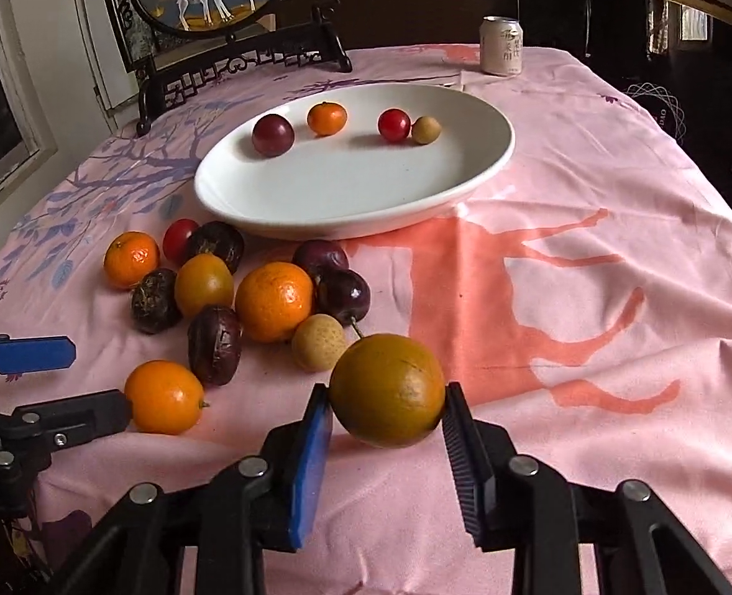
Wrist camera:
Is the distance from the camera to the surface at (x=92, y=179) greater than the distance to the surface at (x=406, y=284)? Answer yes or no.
yes
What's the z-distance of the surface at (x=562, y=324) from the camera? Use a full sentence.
The distance between the lens and the surface at (x=562, y=324) is 0.173 metres.
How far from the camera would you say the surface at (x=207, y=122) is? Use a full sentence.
From the lens, the surface at (x=207, y=122) is about 0.479 metres away.
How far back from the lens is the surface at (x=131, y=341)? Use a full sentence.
The surface at (x=131, y=341) lies at roughly 0.210 metres from the camera.
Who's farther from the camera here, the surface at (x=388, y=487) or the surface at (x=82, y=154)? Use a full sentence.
In terms of distance to the camera, between the surface at (x=388, y=487) and the surface at (x=82, y=154) the larger belongs to the surface at (x=82, y=154).
